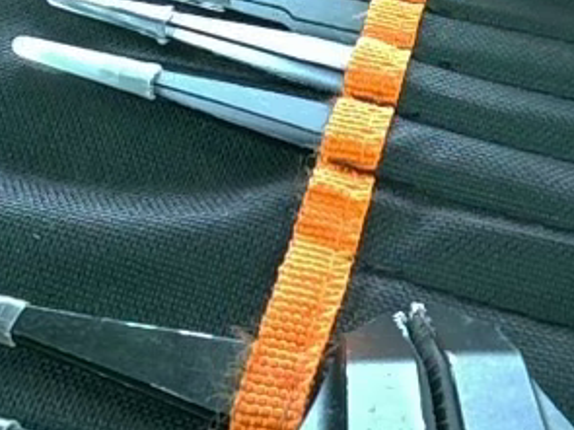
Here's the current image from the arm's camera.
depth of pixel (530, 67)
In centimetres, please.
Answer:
around 13.8 centimetres
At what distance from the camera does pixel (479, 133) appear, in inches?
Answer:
around 5.0 inches
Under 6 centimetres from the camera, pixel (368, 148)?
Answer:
no
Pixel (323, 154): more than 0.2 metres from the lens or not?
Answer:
no
